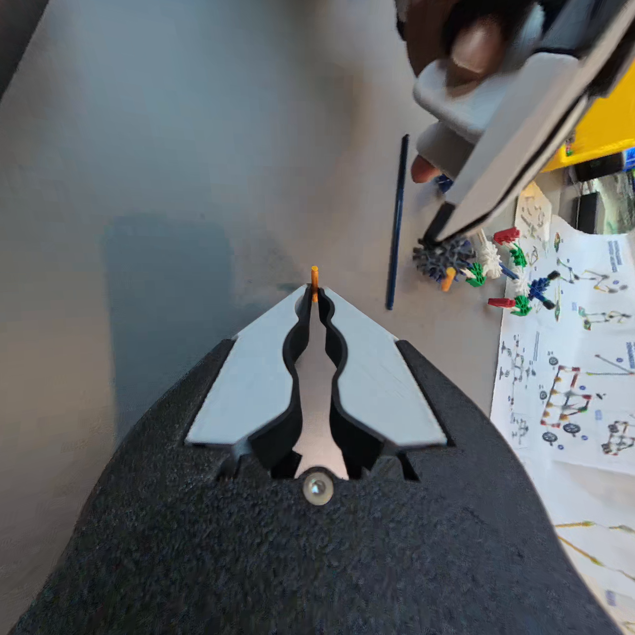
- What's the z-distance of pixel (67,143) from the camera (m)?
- 0.097 m
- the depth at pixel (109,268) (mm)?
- 104 mm
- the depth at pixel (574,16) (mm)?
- 83 mm
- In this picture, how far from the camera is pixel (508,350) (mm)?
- 334 mm
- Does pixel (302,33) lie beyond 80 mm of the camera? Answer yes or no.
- yes
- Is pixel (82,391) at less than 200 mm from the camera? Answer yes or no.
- yes
